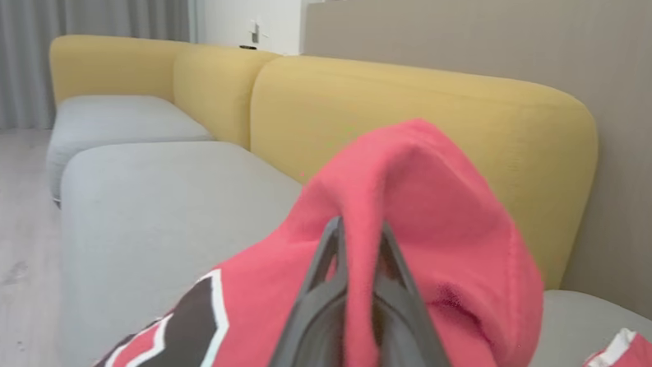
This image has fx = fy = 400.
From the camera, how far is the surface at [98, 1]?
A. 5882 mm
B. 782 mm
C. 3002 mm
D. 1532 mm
C. 3002 mm
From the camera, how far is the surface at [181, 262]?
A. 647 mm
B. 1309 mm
A. 647 mm
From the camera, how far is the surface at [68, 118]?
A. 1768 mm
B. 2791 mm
A. 1768 mm
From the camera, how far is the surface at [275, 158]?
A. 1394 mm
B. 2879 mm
A. 1394 mm
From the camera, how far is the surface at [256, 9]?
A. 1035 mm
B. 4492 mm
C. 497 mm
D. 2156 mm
D. 2156 mm
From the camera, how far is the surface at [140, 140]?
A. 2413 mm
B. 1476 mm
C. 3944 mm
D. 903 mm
B. 1476 mm
